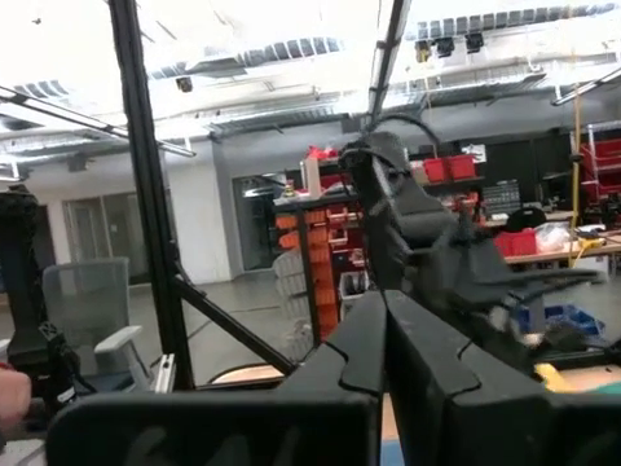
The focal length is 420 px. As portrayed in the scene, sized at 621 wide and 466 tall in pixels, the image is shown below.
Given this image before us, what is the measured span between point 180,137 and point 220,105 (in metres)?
1.016

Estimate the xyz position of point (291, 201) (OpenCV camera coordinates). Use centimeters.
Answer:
(-11.5, -20.5, 272.4)

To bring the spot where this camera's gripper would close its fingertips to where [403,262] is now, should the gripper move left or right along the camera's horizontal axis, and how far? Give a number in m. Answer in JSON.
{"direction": "right", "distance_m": 0.075}

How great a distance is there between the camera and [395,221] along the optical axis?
453 millimetres

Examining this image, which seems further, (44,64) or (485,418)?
(44,64)

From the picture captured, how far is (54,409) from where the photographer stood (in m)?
0.747

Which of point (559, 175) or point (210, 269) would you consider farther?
point (210, 269)

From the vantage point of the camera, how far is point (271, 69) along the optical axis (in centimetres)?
444.9

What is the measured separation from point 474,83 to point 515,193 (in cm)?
133.6

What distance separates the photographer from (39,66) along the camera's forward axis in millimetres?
3870

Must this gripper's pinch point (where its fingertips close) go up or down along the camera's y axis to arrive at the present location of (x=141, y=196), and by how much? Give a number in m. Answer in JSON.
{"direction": "up", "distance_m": 0.079}

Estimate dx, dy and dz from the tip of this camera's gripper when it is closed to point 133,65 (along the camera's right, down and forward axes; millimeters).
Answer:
(-300, -288, 583)

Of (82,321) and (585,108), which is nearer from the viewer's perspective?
(82,321)

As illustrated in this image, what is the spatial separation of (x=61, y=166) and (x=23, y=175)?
1.584 ft

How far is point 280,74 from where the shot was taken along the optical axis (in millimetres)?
4543

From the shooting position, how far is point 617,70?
440.4cm

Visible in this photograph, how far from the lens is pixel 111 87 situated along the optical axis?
14.102 ft

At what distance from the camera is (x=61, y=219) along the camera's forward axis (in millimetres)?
5204

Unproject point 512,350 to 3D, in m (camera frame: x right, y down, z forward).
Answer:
(0.185, 0.107, 0.368)

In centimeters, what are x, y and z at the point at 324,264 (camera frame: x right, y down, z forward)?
(9.1, 19.9, 264.3)

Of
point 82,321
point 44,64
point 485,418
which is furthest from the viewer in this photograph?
point 44,64

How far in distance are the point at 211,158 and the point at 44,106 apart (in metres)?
1.875

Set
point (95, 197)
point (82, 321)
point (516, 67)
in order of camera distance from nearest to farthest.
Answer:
point (82, 321)
point (516, 67)
point (95, 197)

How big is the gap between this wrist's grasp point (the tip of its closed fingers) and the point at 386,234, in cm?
35.2

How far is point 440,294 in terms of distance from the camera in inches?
13.97

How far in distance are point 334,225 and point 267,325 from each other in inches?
69.34

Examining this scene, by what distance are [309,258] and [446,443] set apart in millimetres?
2639
